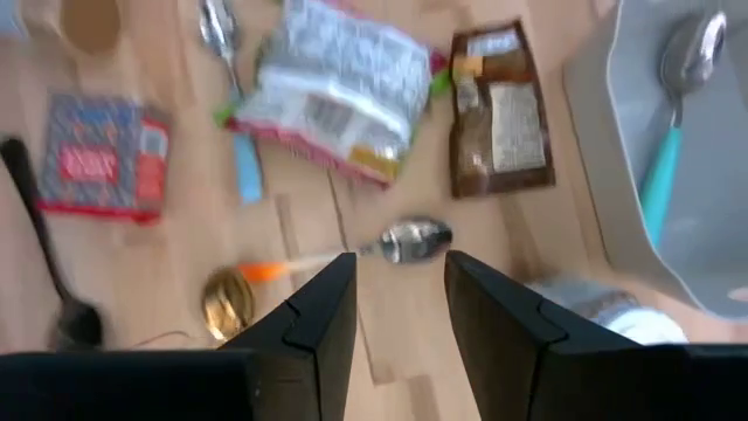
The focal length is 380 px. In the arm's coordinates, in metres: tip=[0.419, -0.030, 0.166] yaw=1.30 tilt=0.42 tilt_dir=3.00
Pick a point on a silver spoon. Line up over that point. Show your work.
Silver spoon: pixel (408, 243)
Where the gripper would land: (400, 248)
Error right in the picture ~ 0.006 m
Error up in the picture ~ 0.004 m
Picture right, in the arm's axes = (cos(yaw), sin(yaw)) = (cos(1.30), sin(1.30)) = (0.267, 0.964)
Picture up, in the arm's axes = (-sin(yaw), cos(yaw)) = (-0.964, 0.267)
Move = error right * picture right + error up * picture up = 0.006 * (0.267, 0.964) + 0.004 * (-0.964, 0.267) = (-0.002, 0.007) m
New position = tip + move = (0.419, -0.030) + (-0.002, 0.007) = (0.417, -0.023) m
Distance to move = sqrt((-0.002)**2 + 0.007**2) = 0.007 m
Already lined up (within 0.02 m)? 0.007 < 0.02, so yes
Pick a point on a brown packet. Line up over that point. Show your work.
Brown packet: pixel (500, 111)
Where the gripper would land: (400, 248)
Error right in the picture ~ 0.072 m
Error up in the picture ~ 0.098 m
Picture right, in the arm's axes = (cos(yaw), sin(yaw)) = (cos(1.30), sin(1.30)) = (0.267, 0.964)
Picture up, in the arm's axes = (-sin(yaw), cos(yaw)) = (-0.964, 0.267)
Move = error right * picture right + error up * picture up = 0.072 * (0.267, 0.964) + 0.098 * (-0.964, 0.267) = (-0.075, 0.096) m
New position = tip + move = (0.419, -0.030) + (-0.075, 0.096) = (0.344, 0.066) m
Distance to move = sqrt((-0.075)**2 + 0.096**2) = 0.122 m
Already lined up (within 0.02 m)? 0.122 >= 0.02, so no
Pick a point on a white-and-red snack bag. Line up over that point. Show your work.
White-and-red snack bag: pixel (333, 87)
Where the gripper would land: (400, 248)
Error right in the picture ~ -0.040 m
Error up in the picture ~ 0.099 m
Picture right, in the arm's axes = (cos(yaw), sin(yaw)) = (cos(1.30), sin(1.30)) = (0.267, 0.964)
Picture up, in the arm's axes = (-sin(yaw), cos(yaw)) = (-0.964, 0.267)
Move = error right * picture right + error up * picture up = -0.040 * (0.267, 0.964) + 0.099 * (-0.964, 0.267) = (-0.106, -0.012) m
New position = tip + move = (0.419, -0.030) + (-0.106, -0.012) = (0.313, -0.042) m
Distance to move = sqrt((-0.106)**2 + (-0.012)**2) = 0.107 m
Already lined up (within 0.02 m)? 0.107 >= 0.02, so no
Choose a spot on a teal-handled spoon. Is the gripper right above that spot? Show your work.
Teal-handled spoon: pixel (671, 117)
Where the gripper would land: (400, 248)
Error right in the picture ~ 0.203 m
Error up in the picture ~ 0.098 m
Picture right, in the arm's axes = (cos(yaw), sin(yaw)) = (cos(1.30), sin(1.30)) = (0.267, 0.964)
Picture up, in the arm's axes = (-sin(yaw), cos(yaw)) = (-0.964, 0.267)
Move = error right * picture right + error up * picture up = 0.203 * (0.267, 0.964) + 0.098 * (-0.964, 0.267) = (-0.040, 0.222) m
New position = tip + move = (0.419, -0.030) + (-0.040, 0.222) = (0.379, 0.192) m
Distance to move = sqrt((-0.040)**2 + 0.222**2) = 0.226 m
Lined up (within 0.02 m)? 0.226 >= 0.02, so no
